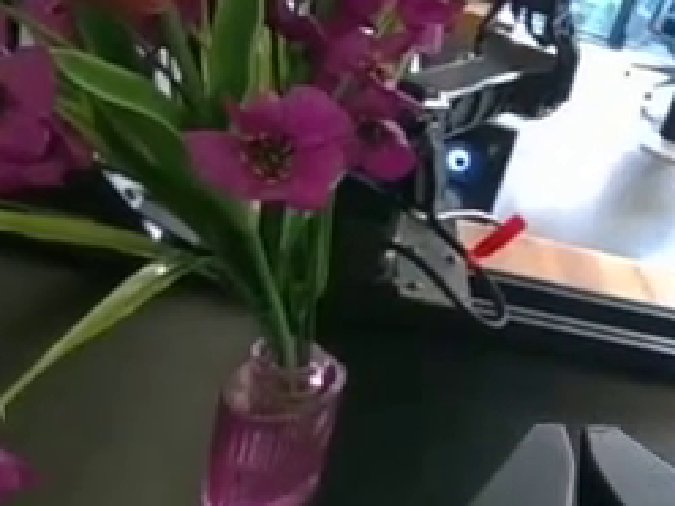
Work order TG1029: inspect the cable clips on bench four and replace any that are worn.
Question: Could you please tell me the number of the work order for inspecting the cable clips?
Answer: The work order number is TG1029.

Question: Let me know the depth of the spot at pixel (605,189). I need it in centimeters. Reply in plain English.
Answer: Somewhere near 320 cm.

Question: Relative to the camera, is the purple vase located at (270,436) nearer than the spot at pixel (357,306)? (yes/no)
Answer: Yes

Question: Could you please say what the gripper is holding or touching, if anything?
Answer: The gripper does not appear to be holding or touching anything.

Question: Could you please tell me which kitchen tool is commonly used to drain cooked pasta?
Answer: A colander

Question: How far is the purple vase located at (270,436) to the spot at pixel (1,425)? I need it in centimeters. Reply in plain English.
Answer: approx 14 cm

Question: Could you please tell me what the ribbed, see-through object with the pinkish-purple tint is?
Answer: A glass vase

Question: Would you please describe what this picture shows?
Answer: Magenta flowers with long green leaves stand in a pink-purple glass vase on a dark surface, with black mechanical equipment and cables behind them and gray gripper fingers at the lower right.

